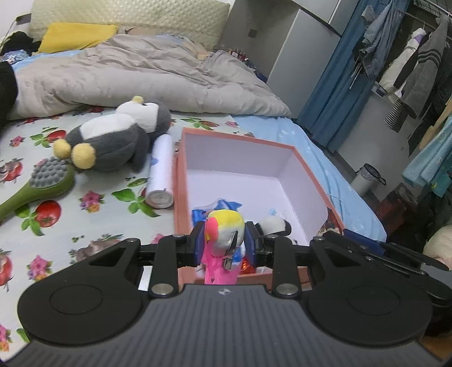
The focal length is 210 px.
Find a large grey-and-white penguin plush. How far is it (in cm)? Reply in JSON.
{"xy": [113, 138], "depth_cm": 37.4}
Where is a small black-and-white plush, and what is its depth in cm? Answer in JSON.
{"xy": [275, 226], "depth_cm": 40.8}
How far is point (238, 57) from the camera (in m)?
1.872
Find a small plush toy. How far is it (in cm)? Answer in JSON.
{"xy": [226, 229], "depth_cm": 14.0}
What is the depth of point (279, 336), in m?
0.040
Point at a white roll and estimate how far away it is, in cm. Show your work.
Position in the image: (161, 172)
Opposite edges: (149, 171), (173, 171)
Span in the image = 173 - 149 = 24 px
Actual span ≈ 5.2 cm
Depth = focal length · actual span / span in the image = 210 · 5.2 / 24 = 45.5 cm
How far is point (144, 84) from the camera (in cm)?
61.9
